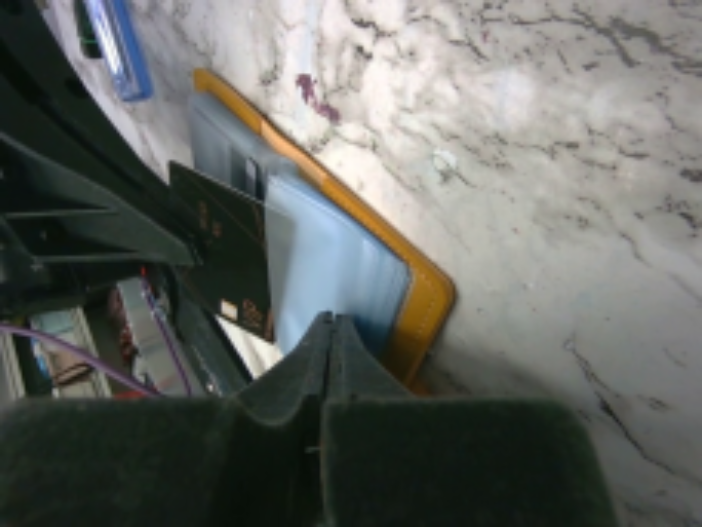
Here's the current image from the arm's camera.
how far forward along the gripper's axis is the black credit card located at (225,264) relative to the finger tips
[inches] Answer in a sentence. The forward offset of the black credit card located at (225,264) from the gripper's fingertips along the gripper's pointing direction is 1.6 in.
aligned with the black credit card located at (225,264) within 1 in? Nope.
